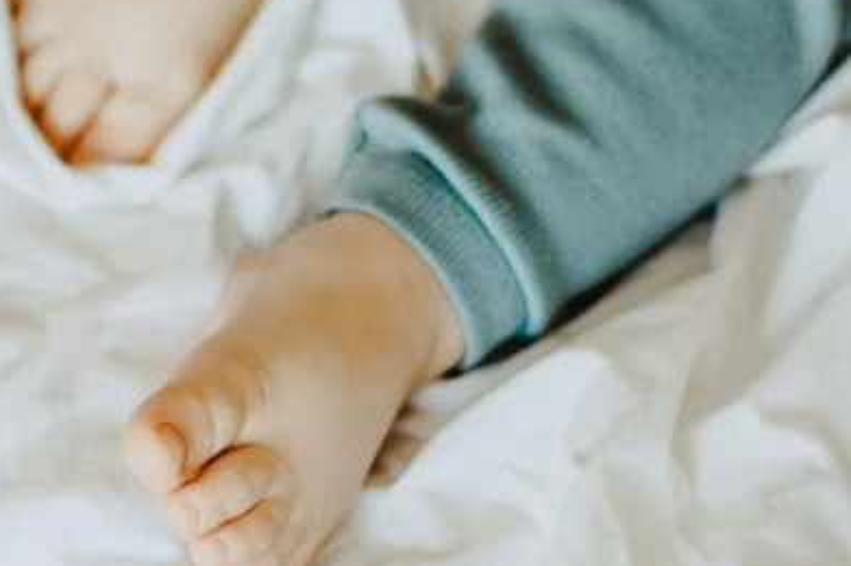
Depth reading at the cuff of sleeve at (x=438, y=242), in cm? No need to be exact. Say it as you would aloud. Answer: Fifty-four centimetres.
Please determine how far apart the cuff of sleeve at (x=438, y=242) and the spot at pixel (x=660, y=190) are. (in cm) No need to be exact. Say it as you would aloud. Answer: Six centimetres.
How distant is the spot at pixel (x=475, y=527) from the spot at pixel (x=839, y=79), in cm? No need to be exact. Say it as you would aloud. Answer: Sixteen centimetres.
Guess how far the spot at pixel (x=839, y=79) is from the lens. (in cm) No need to be exact. Say it as you would aloud. Answer: Fifty-seven centimetres.
